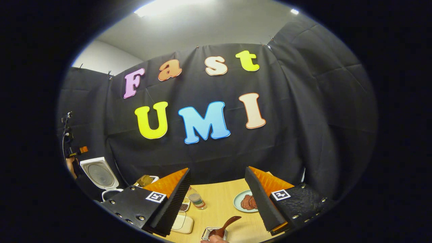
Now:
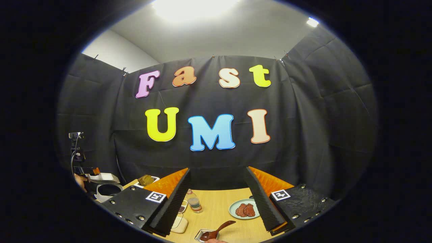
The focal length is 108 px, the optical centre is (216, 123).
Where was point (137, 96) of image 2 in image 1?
[125, 96]
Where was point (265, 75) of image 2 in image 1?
[252, 59]
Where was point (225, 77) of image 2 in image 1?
[212, 65]
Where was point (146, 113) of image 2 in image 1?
[136, 112]
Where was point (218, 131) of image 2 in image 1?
[211, 119]
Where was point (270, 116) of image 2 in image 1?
[263, 99]
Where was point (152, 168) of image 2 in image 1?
[150, 168]
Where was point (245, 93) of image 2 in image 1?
[234, 79]
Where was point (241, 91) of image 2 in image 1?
[229, 78]
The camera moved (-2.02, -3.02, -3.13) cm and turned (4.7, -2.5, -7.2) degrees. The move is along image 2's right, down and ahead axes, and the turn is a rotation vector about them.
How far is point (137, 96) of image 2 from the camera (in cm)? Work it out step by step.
In image 1: (125, 96)
Lens distortion: too large to triangulate
Depth ≈ 79.6 cm
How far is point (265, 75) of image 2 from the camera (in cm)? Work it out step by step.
In image 1: (252, 59)
Lens distortion: too large to triangulate
Depth ≈ 91.1 cm
